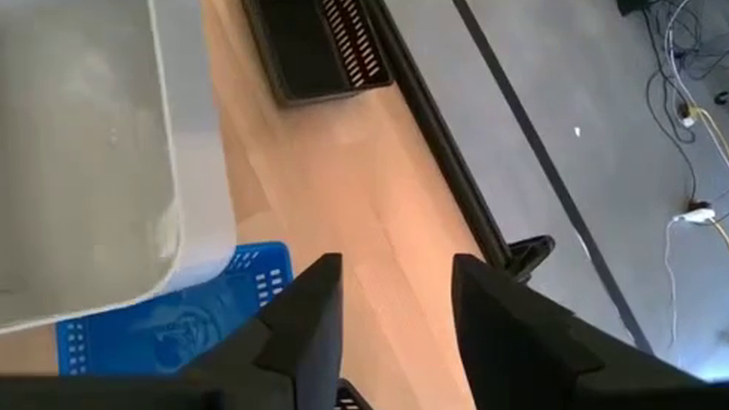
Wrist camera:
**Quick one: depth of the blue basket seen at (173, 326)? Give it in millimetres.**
351 mm

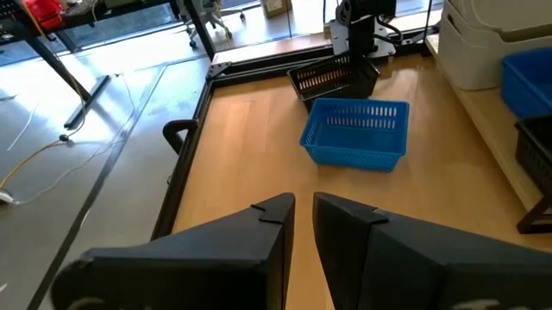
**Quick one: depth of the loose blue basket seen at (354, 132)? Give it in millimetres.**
518 mm

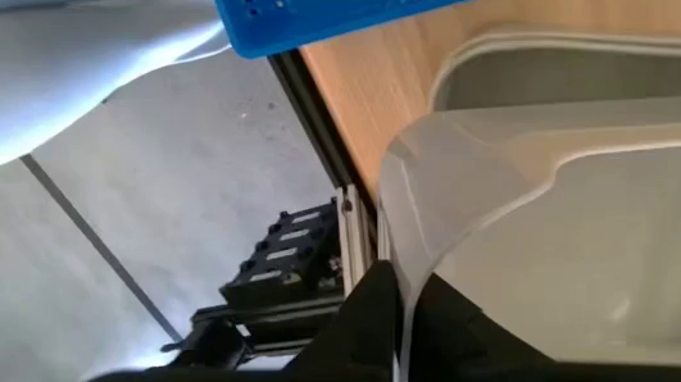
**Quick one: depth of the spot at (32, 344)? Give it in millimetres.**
2702 mm

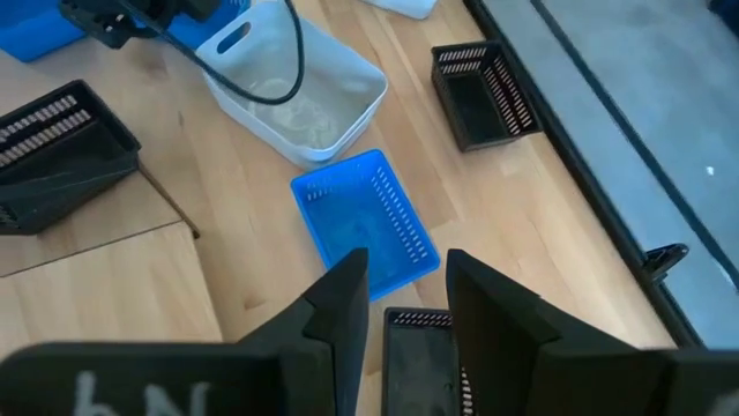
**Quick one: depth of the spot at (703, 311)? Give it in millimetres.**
1600 mm

